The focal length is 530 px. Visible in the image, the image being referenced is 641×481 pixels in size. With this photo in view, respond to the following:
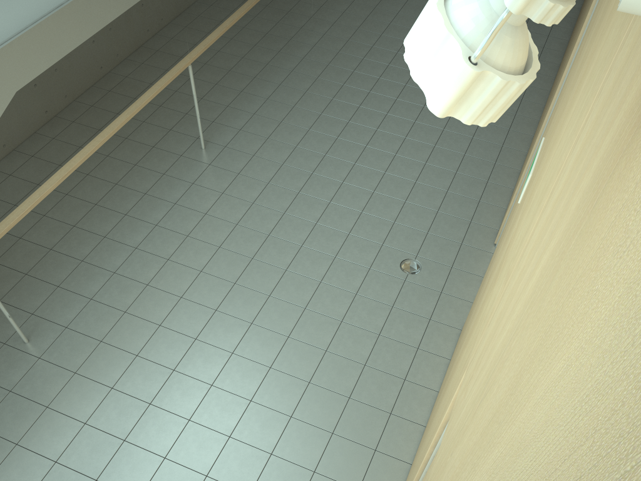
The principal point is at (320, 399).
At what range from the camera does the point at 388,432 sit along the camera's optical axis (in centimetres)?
378

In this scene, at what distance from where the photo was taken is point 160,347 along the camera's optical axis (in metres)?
4.09

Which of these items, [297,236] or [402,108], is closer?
[297,236]

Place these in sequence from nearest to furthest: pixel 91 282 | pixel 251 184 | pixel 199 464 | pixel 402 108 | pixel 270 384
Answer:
pixel 199 464 → pixel 270 384 → pixel 91 282 → pixel 251 184 → pixel 402 108

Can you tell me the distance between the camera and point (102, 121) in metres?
5.56

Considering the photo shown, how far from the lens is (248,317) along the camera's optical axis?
14.0 feet

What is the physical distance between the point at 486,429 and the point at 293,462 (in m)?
3.01

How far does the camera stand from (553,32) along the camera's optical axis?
22.6 ft

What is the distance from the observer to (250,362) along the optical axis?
4045 millimetres

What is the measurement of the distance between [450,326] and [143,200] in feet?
10.0

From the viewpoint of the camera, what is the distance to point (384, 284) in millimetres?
4514

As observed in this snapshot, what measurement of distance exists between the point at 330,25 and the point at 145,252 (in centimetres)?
444

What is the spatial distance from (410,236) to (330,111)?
6.72 ft

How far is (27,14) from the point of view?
326cm

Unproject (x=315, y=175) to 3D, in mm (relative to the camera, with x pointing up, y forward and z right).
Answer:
(2210, 5232, -52)

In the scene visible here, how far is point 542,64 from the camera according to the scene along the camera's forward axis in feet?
21.2

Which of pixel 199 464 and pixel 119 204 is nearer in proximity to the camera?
pixel 199 464

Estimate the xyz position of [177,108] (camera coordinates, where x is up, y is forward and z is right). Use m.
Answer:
(3.14, 5.73, -1.54)

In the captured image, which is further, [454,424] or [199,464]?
[199,464]

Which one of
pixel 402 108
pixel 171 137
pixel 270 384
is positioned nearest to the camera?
pixel 270 384

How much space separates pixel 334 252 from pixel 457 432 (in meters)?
3.87

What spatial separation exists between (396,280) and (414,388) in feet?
3.59

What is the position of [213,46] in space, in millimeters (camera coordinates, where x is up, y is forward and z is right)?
(4277, 6433, -1291)
